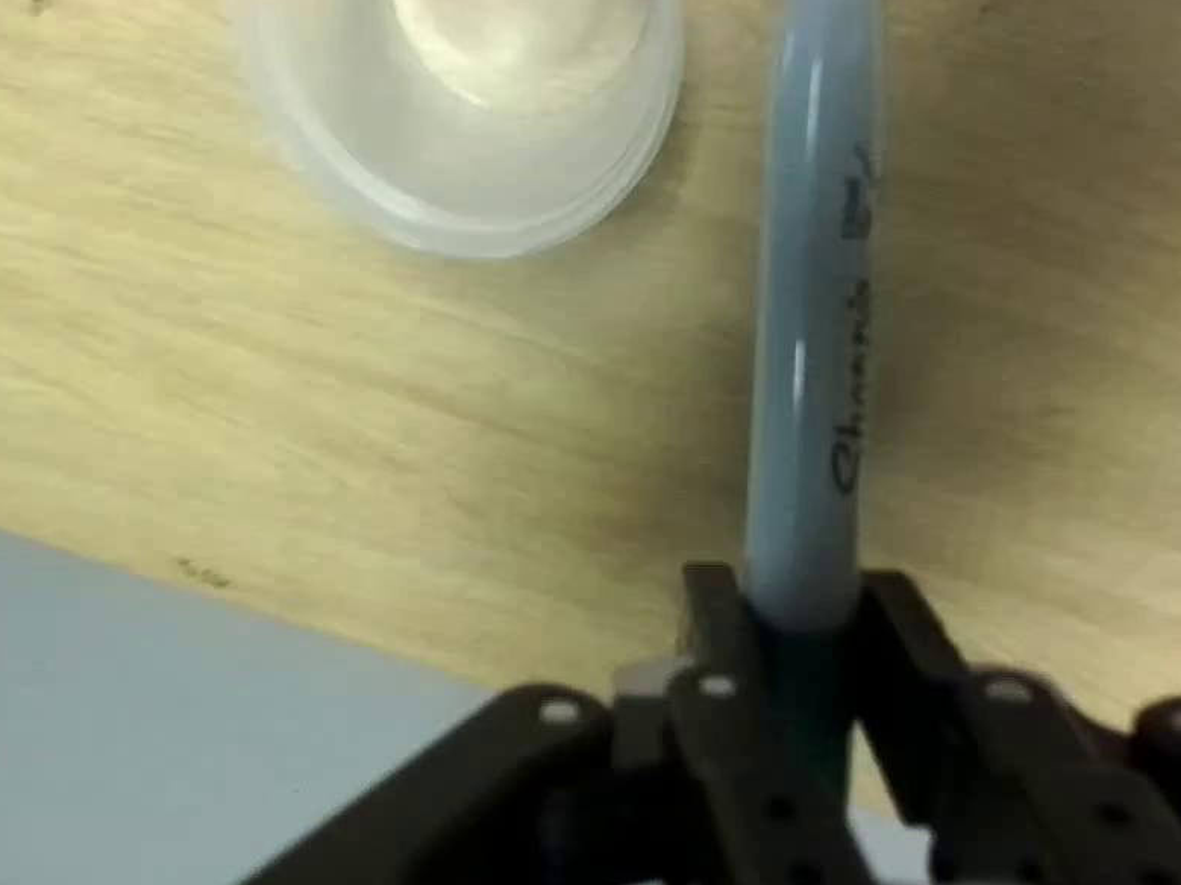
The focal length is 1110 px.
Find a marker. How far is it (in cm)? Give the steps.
Pixel: (811, 311)
Opposite edges: (758, 309), (867, 314)
Size in pixels = √((867 − 758)² + (314 − 309)²) = 109 px
Actual size ≈ 1.4 cm
Distance = focal length × actual size ÷ size in pixels = 1110 × 1.4 ÷ 109 = 14.3 cm
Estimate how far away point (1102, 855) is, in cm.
9.2
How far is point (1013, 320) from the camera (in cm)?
37.2
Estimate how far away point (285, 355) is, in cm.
43.2
